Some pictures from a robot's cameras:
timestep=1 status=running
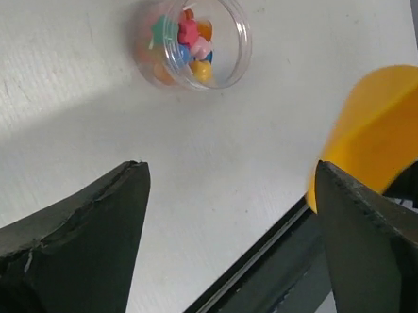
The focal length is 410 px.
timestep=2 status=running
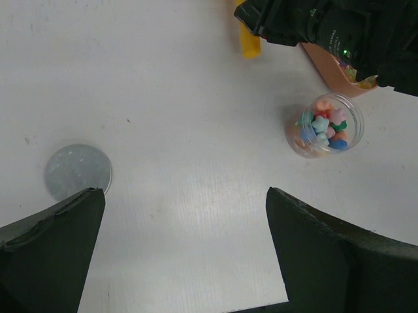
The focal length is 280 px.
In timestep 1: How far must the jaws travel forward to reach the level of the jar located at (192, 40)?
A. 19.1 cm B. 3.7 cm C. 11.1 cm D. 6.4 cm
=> A.
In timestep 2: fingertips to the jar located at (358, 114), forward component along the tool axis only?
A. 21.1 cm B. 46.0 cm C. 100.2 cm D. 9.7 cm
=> A.
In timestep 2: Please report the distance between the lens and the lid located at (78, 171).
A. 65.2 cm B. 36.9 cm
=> B.
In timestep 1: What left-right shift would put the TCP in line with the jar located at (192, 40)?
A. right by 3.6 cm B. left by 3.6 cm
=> B.
